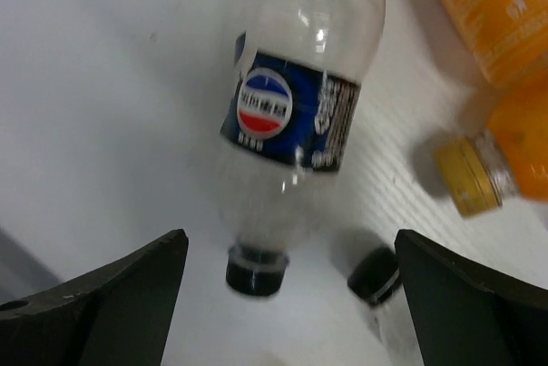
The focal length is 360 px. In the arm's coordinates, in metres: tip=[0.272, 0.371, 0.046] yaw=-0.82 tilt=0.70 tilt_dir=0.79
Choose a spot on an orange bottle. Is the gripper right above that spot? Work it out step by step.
Orange bottle: pixel (524, 155)
Going straight down, the gripper lands at: (291, 228)
Error right in the picture ≈ 0.101 m
Error up in the picture ≈ 0.033 m
Picture right, in the arm's axes = (cos(yaw), sin(yaw)) = (cos(-0.82), sin(-0.82)) = (0.682, -0.731)
Picture up, in the arm's axes = (-sin(yaw), cos(yaw)) = (0.731, 0.682)
Move = error right × picture right + error up × picture up = 0.101 × (0.682, -0.731) + 0.033 × (0.731, 0.682) = (0.093, -0.051) m
Target = tip + move = (0.272, 0.371) + (0.093, -0.051) = (0.365, 0.320) m
Length of the move = √(0.093² + (-0.051)²) = 0.106 m
Lined up (within 0.02 m)? 0.106 ≥ 0.02, so no
